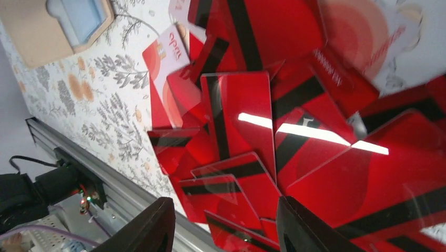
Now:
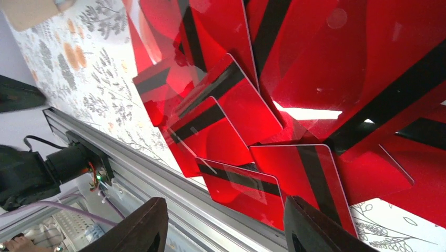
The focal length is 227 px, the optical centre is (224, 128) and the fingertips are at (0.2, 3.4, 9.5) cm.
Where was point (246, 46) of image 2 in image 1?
[270, 150]
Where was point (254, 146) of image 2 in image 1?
[265, 220]
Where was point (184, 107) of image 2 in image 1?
[201, 172]
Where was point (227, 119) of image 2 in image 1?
[243, 194]
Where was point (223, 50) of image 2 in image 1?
[249, 146]
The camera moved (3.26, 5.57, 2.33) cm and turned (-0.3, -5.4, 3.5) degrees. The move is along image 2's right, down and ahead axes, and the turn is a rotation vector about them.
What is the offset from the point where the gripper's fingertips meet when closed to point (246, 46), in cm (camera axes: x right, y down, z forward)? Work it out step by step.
Match in image 1: (270, 150)
Lens distortion: small
Without the rotation = (270, 150) rotated by (0.3, 5.4, -3.5) degrees = (294, 146)
Parallax in y = 146 - 46 = 100 px
Pixels from centre = 146 - 128 = 18 px
Depth = (focal length · move down - pixels from centre · move ahead) / parallax = (227 · 5.57 - 18 · 2.33) / 100 = (1264.39 - 41.94) / 100 = 1222.45 / 100 = 12.2 cm
Right of the camera = (x - centre x) · depth / focal length = (246 - 224) · 12.2 / 227 = 1.2 cm
Down from the camera = (y - centre y) · depth / focal length = (46 - 128) · 12.2 / 227 = -4.4 cm
Offset = (right, down, depth) - fingertips = (1.2, -4.4, 12.2) - (0.2, 3.4, 9.5) = (1.0, -7.8, 2.7) cm
Between the fingers? no
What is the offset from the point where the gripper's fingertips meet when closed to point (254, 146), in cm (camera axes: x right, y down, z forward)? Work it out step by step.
Match in image 1: (265, 220)
Lens distortion: small
Without the rotation = (265, 220) rotated by (0.3, 5.4, -3.5) degrees = (293, 217)
Parallax in y = 217 - 146 = 71 px
Pixels from centre = 217 - 128 = 89 px
Depth = (focal length · move down - pixels from centre · move ahead) / parallax = (227 · 5.57 - 89 · 2.33) / 71 = (1264.39 - 207.37) / 71 = 1057.02 / 71 = 14.9 cm
Right of the camera = (x - centre x) · depth / focal length = (254 - 224) · 14.9 / 227 = 2.0 cm
Down from the camera = (y - centre y) · depth / focal length = (146 - 128) · 14.9 / 227 = 1.2 cm
Offset = (right, down, depth) - fingertips = (2.0, 1.2, 14.9) - (0.2, 3.4, 9.5) = (1.8, -2.2, 5.4) cm
Between the fingers? no
